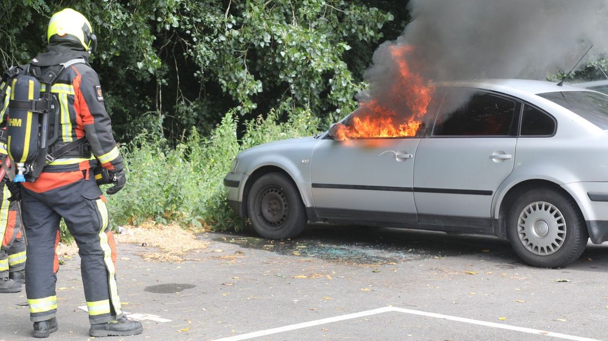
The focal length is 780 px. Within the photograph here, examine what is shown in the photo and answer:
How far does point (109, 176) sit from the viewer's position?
5.06 m

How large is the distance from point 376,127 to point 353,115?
1.14ft

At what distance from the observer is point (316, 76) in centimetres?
1352

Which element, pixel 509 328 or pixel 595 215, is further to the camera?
pixel 595 215

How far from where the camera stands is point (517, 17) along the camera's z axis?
7582 mm

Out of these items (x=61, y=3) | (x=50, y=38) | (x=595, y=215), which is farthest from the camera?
(x=61, y=3)

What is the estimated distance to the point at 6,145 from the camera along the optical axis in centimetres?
510

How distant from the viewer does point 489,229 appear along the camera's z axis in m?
7.47

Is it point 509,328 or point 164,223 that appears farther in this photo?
point 164,223

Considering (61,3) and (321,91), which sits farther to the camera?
(321,91)

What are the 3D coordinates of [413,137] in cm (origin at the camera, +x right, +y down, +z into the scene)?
(111, -33, 790)

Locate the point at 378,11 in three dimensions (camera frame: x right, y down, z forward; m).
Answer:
(1.34, -2.85, 13.93)

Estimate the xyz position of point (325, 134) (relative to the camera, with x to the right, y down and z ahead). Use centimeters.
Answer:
(25, -41, 879)

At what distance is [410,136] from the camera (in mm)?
7941

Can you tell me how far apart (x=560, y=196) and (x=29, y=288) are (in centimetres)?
462

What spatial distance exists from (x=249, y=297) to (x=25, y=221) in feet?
6.26

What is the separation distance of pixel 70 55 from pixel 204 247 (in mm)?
3918

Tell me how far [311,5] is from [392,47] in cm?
492

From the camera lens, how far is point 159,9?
41.1 ft

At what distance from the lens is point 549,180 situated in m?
7.05

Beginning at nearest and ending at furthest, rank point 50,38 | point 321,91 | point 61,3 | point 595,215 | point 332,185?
point 50,38, point 595,215, point 332,185, point 61,3, point 321,91

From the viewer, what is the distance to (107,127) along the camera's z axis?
196 inches

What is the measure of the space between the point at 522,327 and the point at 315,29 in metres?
9.41
